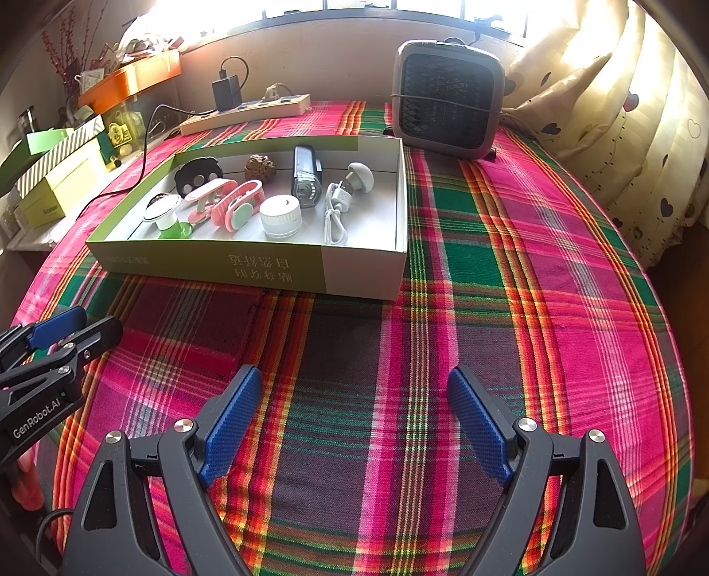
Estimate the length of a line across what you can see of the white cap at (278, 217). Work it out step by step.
Real size ≈ 2.6 cm
Opposite edges: (261, 221), (301, 212)
Size in pixels = sqrt((301 - 261)^2 + (221 - 212)^2) = 41 px
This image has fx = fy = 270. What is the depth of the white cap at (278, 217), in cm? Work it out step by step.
Depth = focal length * real size / size in pixels = 270 * 2.6 / 41 = 17.1 cm
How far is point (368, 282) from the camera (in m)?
0.134
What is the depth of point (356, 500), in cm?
8.8
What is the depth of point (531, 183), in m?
0.245
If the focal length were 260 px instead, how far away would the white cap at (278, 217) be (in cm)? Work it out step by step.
Depth = focal length * real size / size in pixels = 260 * 2.6 / 41 = 16.5 cm
